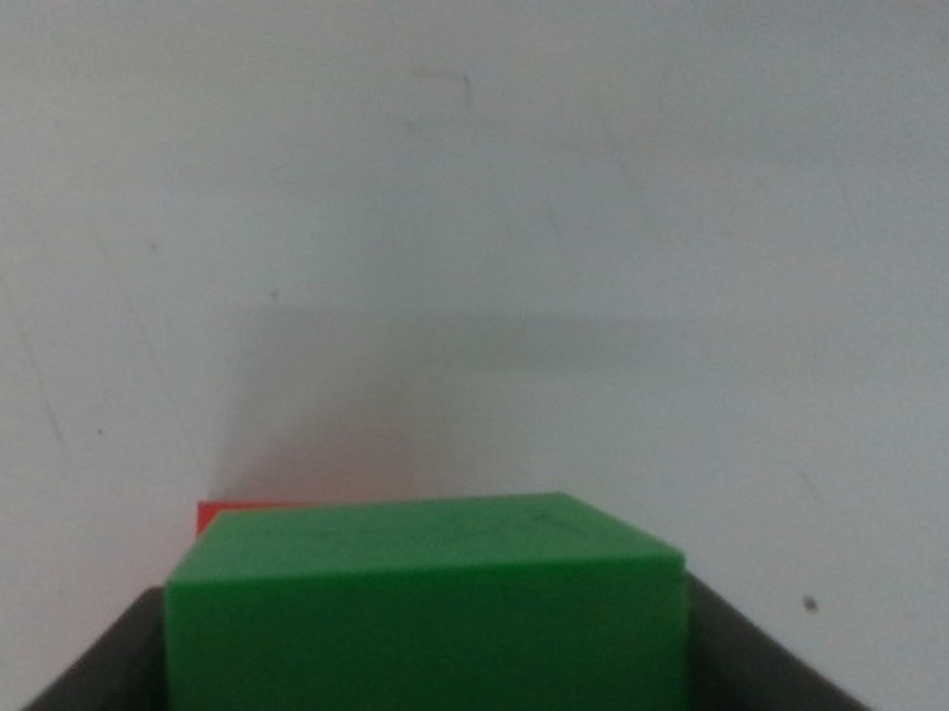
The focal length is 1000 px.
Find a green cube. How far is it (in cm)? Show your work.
Position in the image: (425, 647)
Endpoints: (168, 652), (686, 645)
Apparent size = sqrt((686 - 168)^2 + (652 - 645)^2) = 518 px
Actual size ≈ 5.2 cm
Depth = focal length * actual size / apparent size = 1000 * 5.2 / 518 = 10.0 cm
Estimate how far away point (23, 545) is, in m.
0.222
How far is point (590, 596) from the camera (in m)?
0.105
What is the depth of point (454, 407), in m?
0.237
